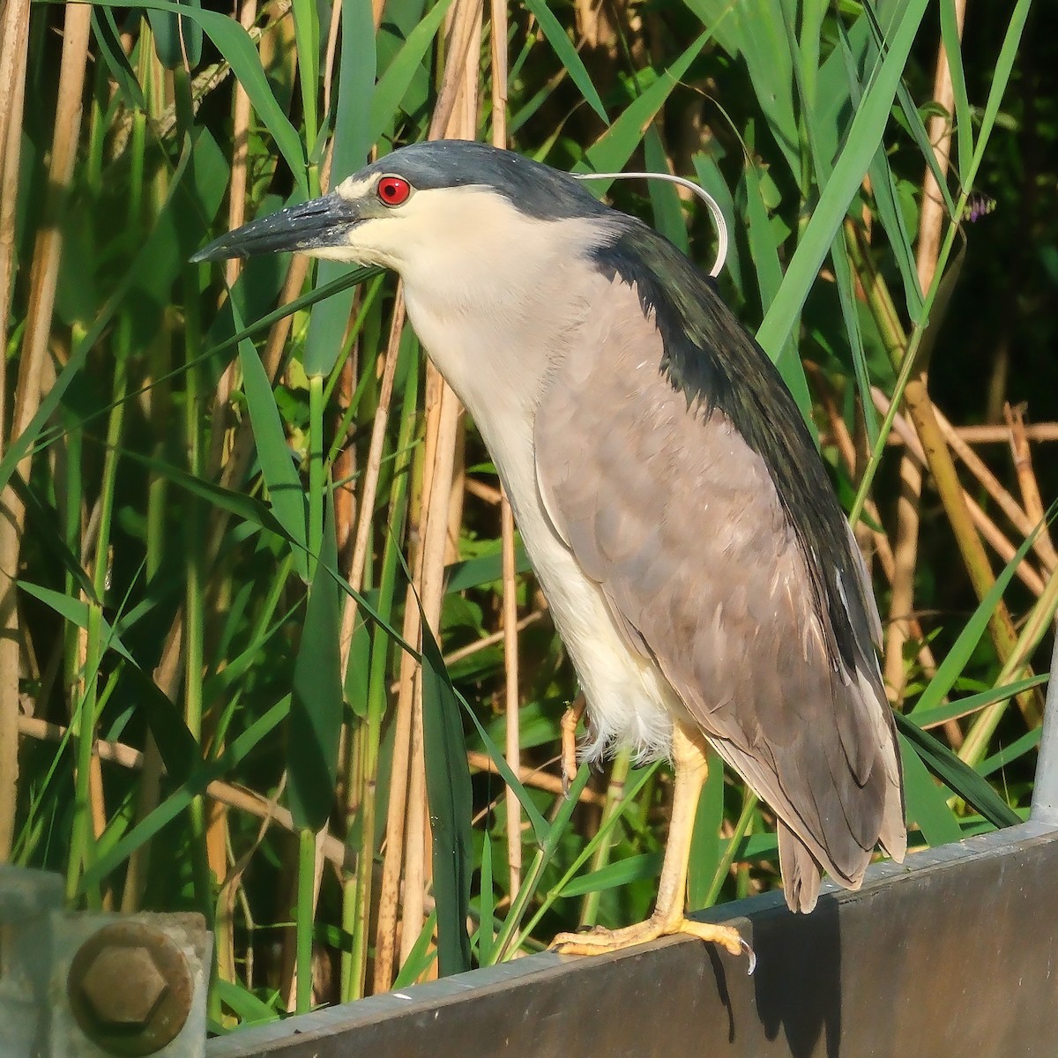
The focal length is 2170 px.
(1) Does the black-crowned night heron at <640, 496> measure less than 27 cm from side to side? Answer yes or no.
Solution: yes
